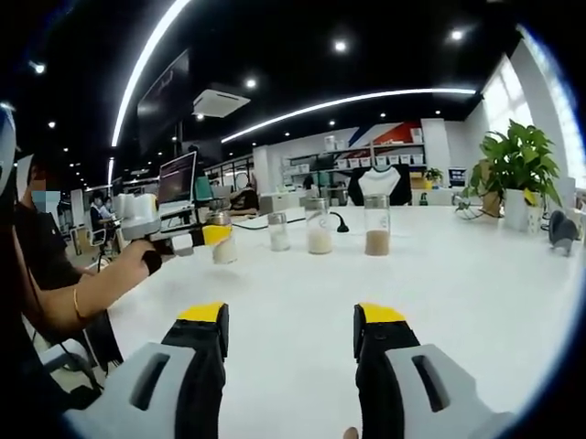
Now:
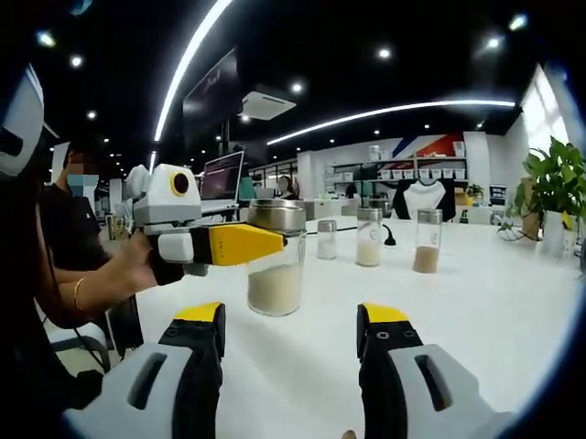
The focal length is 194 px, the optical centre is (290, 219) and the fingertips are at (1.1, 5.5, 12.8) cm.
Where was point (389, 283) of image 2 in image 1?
[342, 268]
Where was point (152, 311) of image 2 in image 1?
[123, 326]
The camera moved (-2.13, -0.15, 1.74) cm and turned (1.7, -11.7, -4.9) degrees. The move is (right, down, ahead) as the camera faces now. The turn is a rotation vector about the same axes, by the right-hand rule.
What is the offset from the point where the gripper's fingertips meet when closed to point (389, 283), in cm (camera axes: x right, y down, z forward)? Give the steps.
In image 1: (342, 268)
Lens distortion: too large to triangulate
Depth ≈ 29.3 cm
Right of the camera ≈ 17.2 cm
Down from the camera ≈ 11.1 cm
Offset = (right, down, depth) - fingertips = (17.2, 11.1, 29.3) - (1.1, 5.5, 12.8) = (16.1, 5.6, 16.5) cm
Is that point where the fingertips would close? no
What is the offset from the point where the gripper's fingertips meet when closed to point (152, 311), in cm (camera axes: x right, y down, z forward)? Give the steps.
In image 1: (123, 326)
Lens distortion: too large to triangulate
Depth ≈ 21.0 cm
Right of the camera ≈ -20.6 cm
Down from the camera ≈ 13.8 cm
Offset = (right, down, depth) - fingertips = (-20.6, 13.8, 21.0) - (1.1, 5.5, 12.8) = (-21.7, 8.3, 8.2) cm
Is that point where the fingertips would close? no
